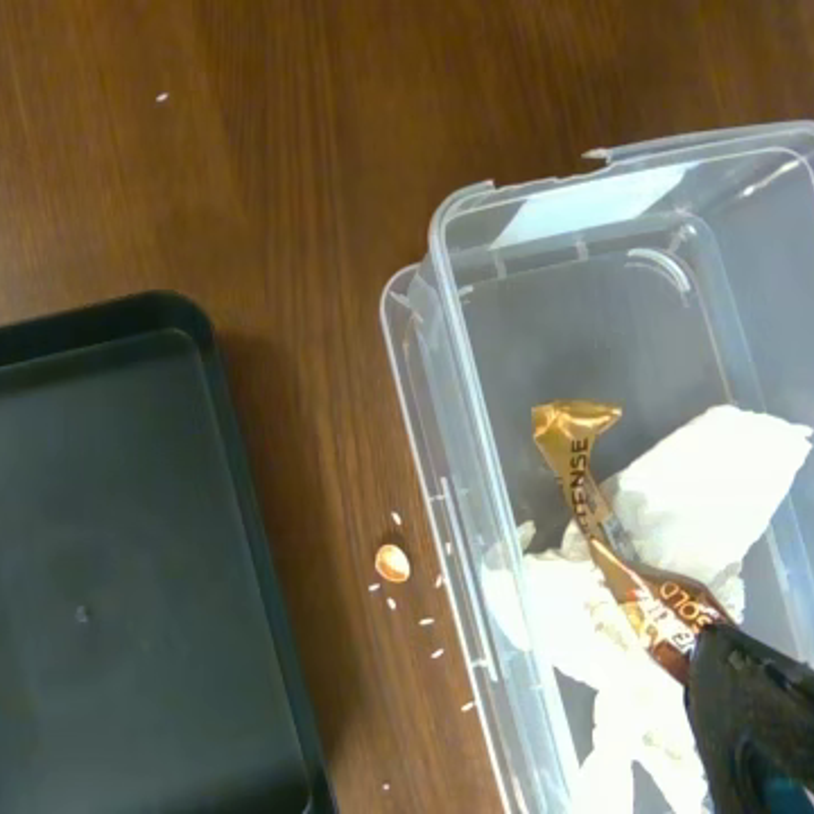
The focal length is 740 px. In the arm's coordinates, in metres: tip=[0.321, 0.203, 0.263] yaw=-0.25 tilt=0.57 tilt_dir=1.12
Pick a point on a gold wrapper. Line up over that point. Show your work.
Gold wrapper: at (670, 607)
Spot straight below the gripper: (266, 535)
Error right in the picture ≈ 0.183 m
Error up in the picture ≈ -0.030 m
Picture right, in the arm's axes = (cos(yaw), sin(yaw)) = (cos(-0.25), sin(-0.25)) = (0.969, -0.247)
Picture up, in the arm's axes = (-sin(yaw), cos(yaw)) = (0.247, 0.969)
Move = error right * picture right + error up * picture up = 0.183 * (0.969, -0.247) + (-0.030) * (0.247, 0.969) = (0.170, -0.074) m
Goal = tip + move = (0.321, 0.203) + (0.170, -0.074) = (0.491, 0.129) m
Distance to move = sqrt(0.170^2 + (-0.074)^2) = 0.185 m
Already lined up (within 0.02 m)? 0.185 >= 0.02, so no
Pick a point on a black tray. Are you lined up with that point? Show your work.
Black tray: at (16, 462)
Spot straight below the gripper: (266, 535)
Error right in the picture ≈ -0.121 m
Error up in the picture ≈ 0.033 m
Picture right, in the arm's axes = (cos(yaw), sin(yaw)) = (cos(-0.25), sin(-0.25)) = (0.969, -0.247)
Picture up, in the arm's axes = (-sin(yaw), cos(yaw)) = (0.247, 0.969)
Move = error right * picture right + error up * picture up = -0.121 * (0.969, -0.247) + 0.033 * (0.247, 0.969) = (-0.109, 0.062) m
Goal = tip + move = (0.321, 0.203) + (-0.109, 0.062) = (0.212, 0.265) m
Distance to move = sqrt((-0.109)^2 + 0.062^2) = 0.125 m
Lined up (within 0.02 m)? 0.125 >= 0.02, so no
